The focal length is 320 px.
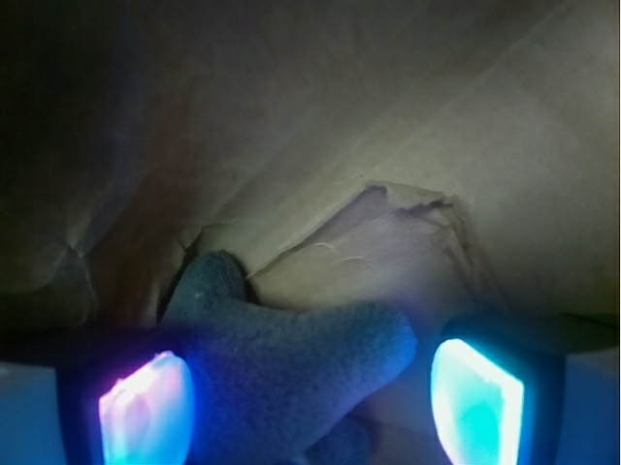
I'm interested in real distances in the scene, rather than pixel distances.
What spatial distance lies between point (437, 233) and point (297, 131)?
0.042m

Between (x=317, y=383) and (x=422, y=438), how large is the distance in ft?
0.097

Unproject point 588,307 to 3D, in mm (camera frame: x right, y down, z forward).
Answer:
(64, 15, 64)

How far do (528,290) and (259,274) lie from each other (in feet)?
0.212

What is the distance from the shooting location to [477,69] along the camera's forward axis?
0.241 feet

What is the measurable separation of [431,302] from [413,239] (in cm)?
1.5

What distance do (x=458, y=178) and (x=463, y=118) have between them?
15mm

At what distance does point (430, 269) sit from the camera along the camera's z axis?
7.4 cm

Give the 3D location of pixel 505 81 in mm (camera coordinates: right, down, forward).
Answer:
(50, -37, 72)

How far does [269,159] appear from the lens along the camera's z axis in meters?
0.081

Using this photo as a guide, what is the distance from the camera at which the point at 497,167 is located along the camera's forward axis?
72mm

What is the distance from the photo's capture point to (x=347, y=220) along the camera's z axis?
7.9 centimetres

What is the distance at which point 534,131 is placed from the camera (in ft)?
0.227

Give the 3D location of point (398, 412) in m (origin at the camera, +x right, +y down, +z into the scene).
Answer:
(0.024, 0.042, 0.074)

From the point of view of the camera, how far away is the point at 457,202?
0.243 ft

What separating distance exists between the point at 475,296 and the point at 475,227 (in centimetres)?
1.6

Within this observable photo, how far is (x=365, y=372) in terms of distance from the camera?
0.068m

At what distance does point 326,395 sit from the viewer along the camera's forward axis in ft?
0.227
